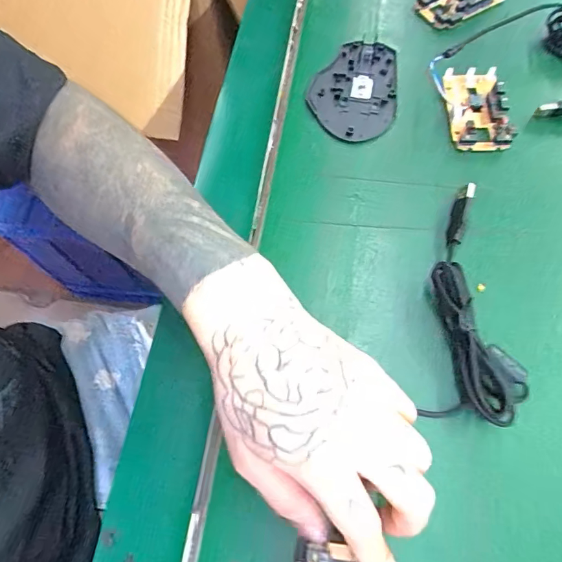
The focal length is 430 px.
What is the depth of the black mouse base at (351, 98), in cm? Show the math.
Opposite edges: (351, 42), (351, 143)
Real size ≈ 8.7 cm
Apparent size = 143 − 42 = 101 px
Depth = focal length × real size / apparent size = 430 × 8.7 / 101 = 37.0 cm
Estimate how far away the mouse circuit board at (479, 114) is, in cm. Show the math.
Opposite edges: (473, 67), (473, 151)
Real size ≈ 6.9 cm
Apparent size = 151 − 67 = 84 px
Depth = focal length × real size / apparent size = 430 × 6.9 / 84 = 35.3 cm
